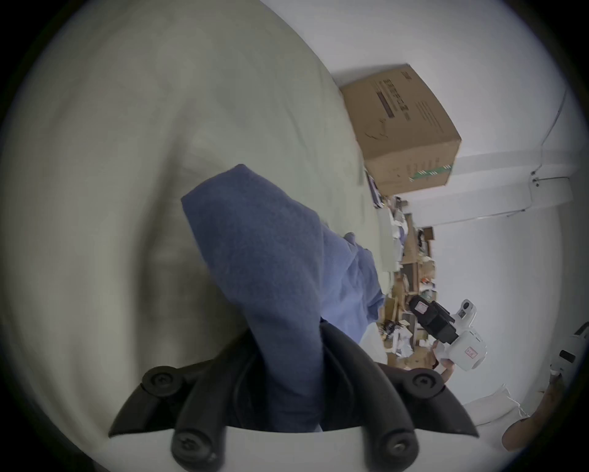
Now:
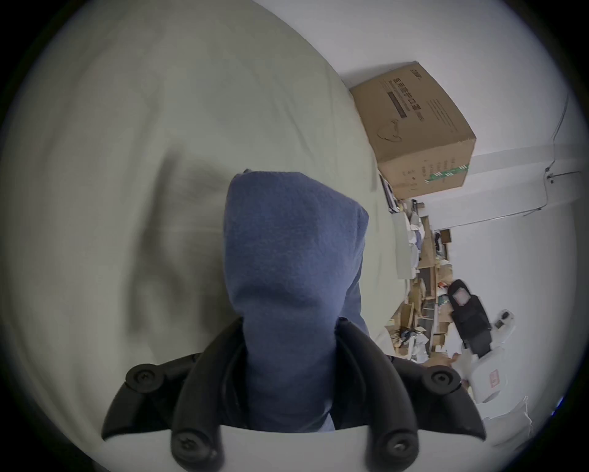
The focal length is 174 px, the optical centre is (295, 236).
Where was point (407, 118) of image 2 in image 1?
[394, 118]
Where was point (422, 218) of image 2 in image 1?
[406, 215]
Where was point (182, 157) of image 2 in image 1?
[196, 143]
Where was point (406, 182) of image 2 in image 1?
[391, 180]
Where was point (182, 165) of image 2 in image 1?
[197, 150]
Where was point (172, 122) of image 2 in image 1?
[186, 109]
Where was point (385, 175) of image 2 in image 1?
[371, 171]
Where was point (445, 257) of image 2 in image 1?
[428, 254]
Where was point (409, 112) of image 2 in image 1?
[397, 113]
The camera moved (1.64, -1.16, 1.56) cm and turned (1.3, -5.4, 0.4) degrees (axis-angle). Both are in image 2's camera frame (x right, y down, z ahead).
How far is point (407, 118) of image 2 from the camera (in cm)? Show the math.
Same point in image 1: (394, 118)
Lens distortion: too large to triangulate
Estimated depth ≈ 56.7 cm
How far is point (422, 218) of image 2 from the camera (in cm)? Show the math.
Same point in image 1: (406, 215)
Lens distortion: too large to triangulate
Estimated depth ≈ 143.1 cm
